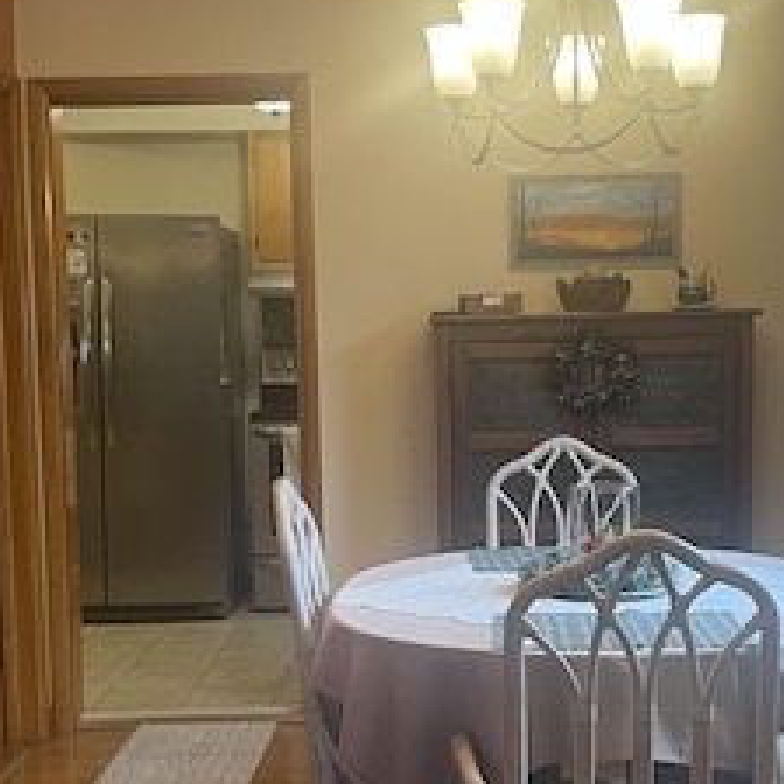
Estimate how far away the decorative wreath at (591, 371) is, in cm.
455.1
